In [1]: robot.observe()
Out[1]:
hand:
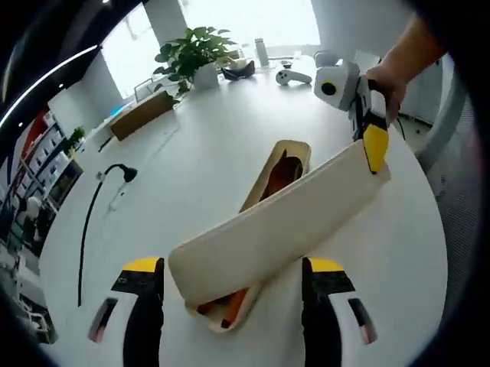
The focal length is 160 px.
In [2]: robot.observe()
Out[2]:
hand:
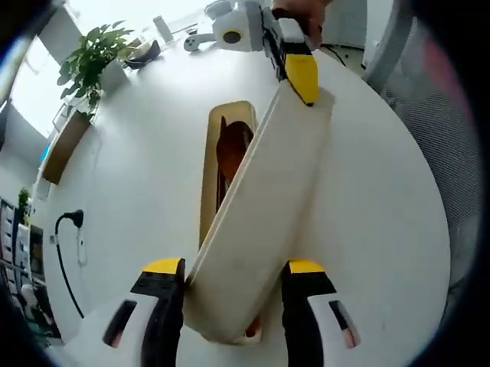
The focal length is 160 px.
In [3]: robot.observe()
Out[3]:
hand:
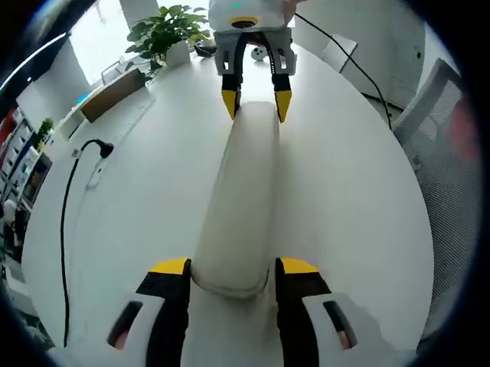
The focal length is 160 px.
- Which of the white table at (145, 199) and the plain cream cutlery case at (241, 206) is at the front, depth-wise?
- The plain cream cutlery case.
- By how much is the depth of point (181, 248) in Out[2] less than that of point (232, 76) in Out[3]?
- 2.5 centimetres.
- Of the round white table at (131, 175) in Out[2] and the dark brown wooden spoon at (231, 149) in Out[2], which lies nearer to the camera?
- The dark brown wooden spoon.
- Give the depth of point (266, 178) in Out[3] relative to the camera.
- 13.2 centimetres.
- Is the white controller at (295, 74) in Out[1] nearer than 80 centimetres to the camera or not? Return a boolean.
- True
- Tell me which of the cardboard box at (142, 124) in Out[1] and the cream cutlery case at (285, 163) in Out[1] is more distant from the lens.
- The cardboard box.
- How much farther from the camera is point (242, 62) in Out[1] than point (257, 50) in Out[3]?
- 28.3 centimetres.
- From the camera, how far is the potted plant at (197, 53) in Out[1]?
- 55.4 centimetres.
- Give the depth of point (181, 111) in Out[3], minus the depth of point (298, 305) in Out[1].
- 18.9 centimetres.
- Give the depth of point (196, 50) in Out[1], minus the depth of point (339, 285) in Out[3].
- 42.9 centimetres.
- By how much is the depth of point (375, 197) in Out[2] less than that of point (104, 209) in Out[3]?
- 6.0 centimetres.
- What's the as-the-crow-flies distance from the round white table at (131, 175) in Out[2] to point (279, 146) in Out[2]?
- 21.4 centimetres.
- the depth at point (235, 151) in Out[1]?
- 27.3 centimetres.
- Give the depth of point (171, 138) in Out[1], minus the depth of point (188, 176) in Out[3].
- 18.6 centimetres.
